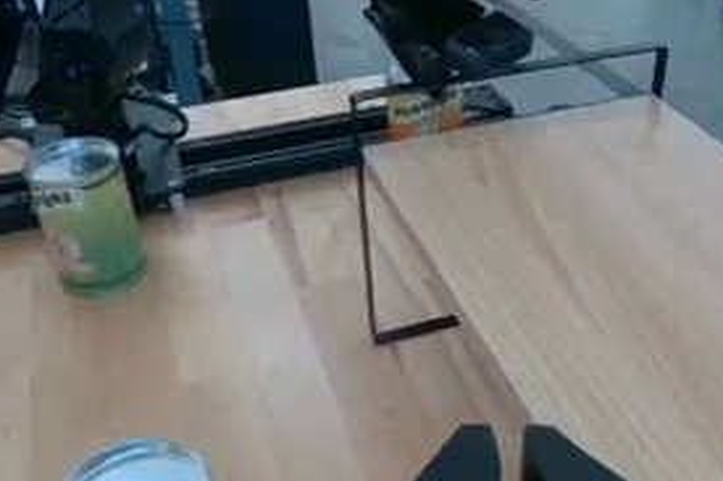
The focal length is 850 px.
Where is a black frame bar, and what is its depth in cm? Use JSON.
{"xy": [411, 327], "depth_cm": 60.3}
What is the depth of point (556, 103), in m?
0.560
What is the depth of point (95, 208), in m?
0.606
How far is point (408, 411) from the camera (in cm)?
53.8
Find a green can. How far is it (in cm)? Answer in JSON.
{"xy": [80, 182], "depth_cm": 59.0}
